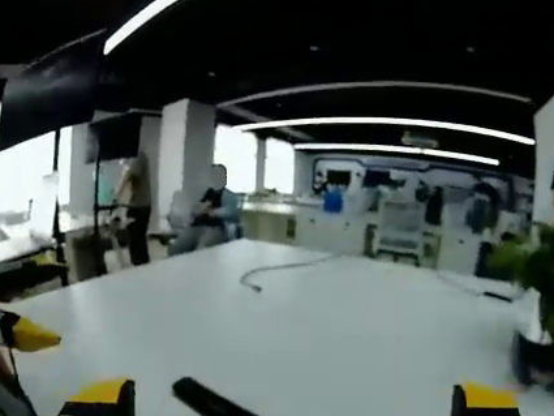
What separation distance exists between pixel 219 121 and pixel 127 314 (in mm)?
4918

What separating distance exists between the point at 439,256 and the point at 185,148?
3452 mm

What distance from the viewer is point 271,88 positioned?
3.700 metres

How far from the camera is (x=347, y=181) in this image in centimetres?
532.3

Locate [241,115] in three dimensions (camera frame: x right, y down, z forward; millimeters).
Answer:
(-678, -1795, 5090)

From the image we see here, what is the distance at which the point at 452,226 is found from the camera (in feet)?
8.874

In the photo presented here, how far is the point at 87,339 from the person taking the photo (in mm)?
400

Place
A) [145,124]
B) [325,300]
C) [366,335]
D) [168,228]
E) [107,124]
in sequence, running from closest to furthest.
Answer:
[366,335] → [325,300] → [107,124] → [168,228] → [145,124]

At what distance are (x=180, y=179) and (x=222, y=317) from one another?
3.478m

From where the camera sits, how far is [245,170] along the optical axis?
5.802 m

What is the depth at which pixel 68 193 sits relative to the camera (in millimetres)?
3035

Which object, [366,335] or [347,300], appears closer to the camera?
[366,335]

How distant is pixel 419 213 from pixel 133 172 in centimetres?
264.8

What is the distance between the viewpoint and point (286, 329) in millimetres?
517

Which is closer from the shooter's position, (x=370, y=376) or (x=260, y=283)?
(x=370, y=376)

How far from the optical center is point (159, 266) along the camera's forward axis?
903mm

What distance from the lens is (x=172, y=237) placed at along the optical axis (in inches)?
109.97

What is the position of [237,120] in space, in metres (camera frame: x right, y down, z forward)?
(-0.777, -1.754, 5.287)

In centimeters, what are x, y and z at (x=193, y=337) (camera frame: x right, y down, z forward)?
(-16.2, 23.9, 46.6)

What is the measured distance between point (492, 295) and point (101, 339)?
3.535 ft

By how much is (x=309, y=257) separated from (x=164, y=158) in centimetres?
341.6

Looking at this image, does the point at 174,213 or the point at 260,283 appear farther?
the point at 174,213

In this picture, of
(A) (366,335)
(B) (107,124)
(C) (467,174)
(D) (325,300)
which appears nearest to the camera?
(A) (366,335)
